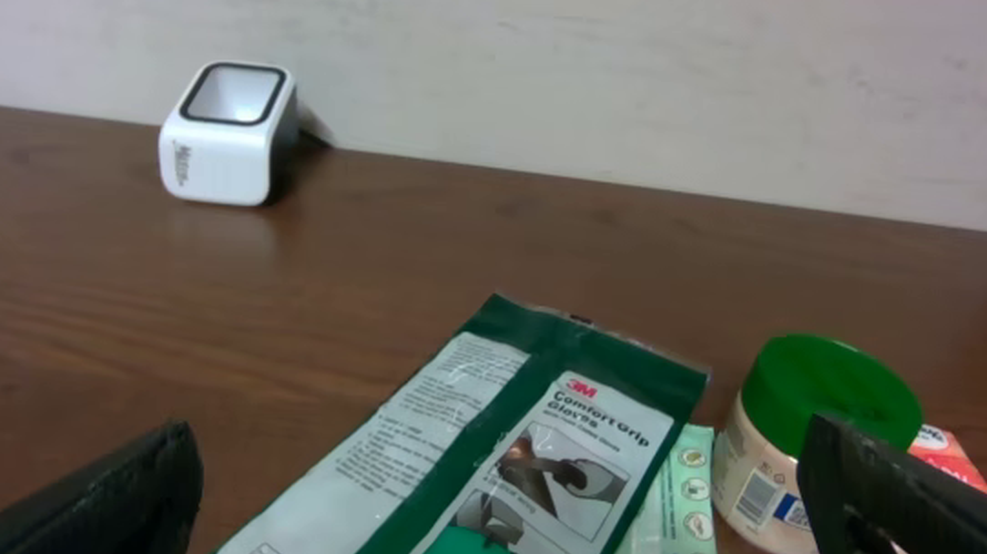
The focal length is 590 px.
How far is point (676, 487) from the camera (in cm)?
26.7
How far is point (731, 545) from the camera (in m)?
0.27
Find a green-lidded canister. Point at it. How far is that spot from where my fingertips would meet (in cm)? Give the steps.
Where the fingertips would meet: pixel (488, 471), depth ≈ 9.5 cm
Green-lidded canister: pixel (813, 376), depth ≈ 25.4 cm
Forward = object depth - fingertip depth = 25.4 - 9.5 = 15.9 cm
Right of the fingertips ≈ 14.0 cm
Down from the fingertips ≈ 1.8 cm
Total distance = sqrt(forward^2 + right^2 + down^2) = sqrt(15.9^2 + 14.0^2 + 1.8^2) = 21.3 cm
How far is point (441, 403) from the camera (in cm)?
29.8
